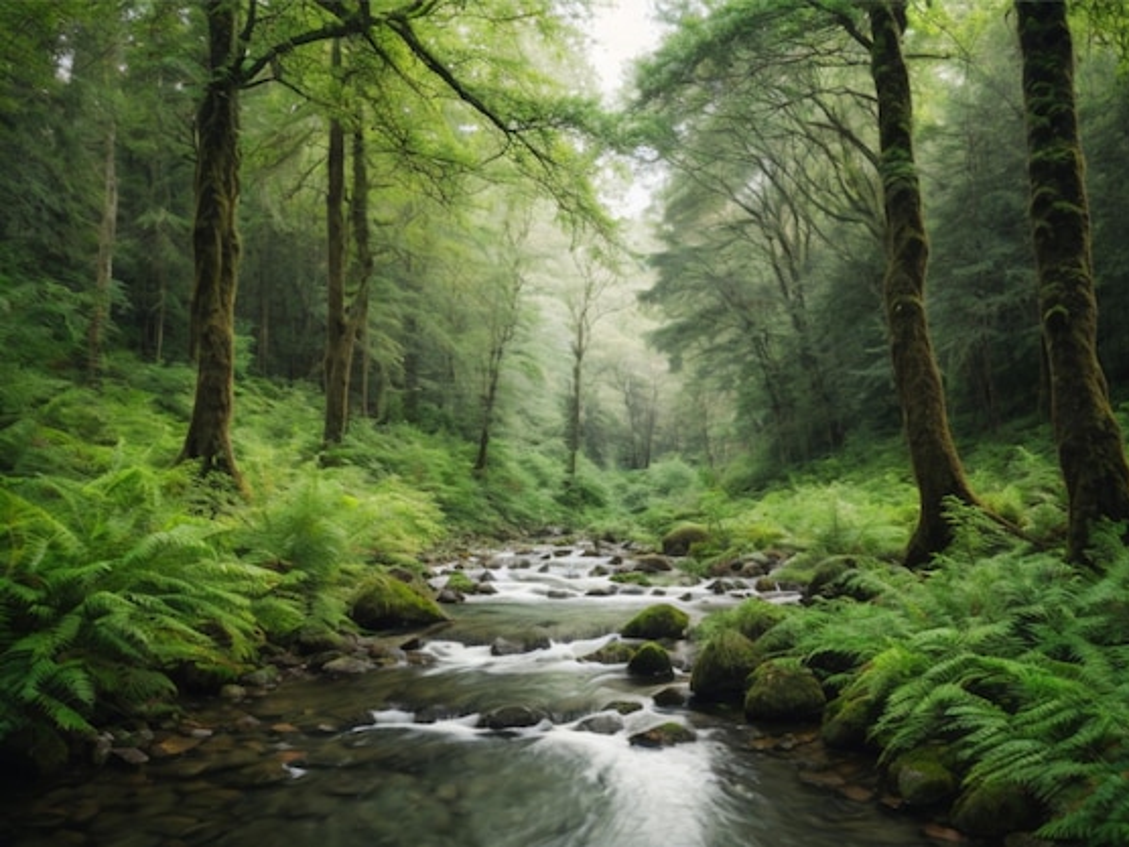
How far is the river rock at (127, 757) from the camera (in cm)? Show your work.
Edges: (113, 756), (148, 756)
Physical size ≈ 23.1 cm
Size in the image = 148 - 113 = 35 px
Focal length ≈ 650 px
Distance from the camera = focal length * physical size / size in the image = 650 * 23.1 / 35 = 429.0 cm
